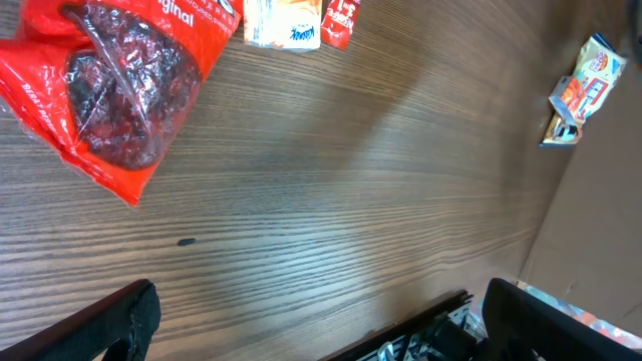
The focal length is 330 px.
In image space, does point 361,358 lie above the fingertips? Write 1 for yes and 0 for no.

0

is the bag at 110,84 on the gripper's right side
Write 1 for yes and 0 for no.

0

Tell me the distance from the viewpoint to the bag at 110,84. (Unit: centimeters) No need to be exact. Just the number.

15

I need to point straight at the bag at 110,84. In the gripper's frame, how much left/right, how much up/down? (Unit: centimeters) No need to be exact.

10 to the left; 5 up

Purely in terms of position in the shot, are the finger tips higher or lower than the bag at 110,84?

lower

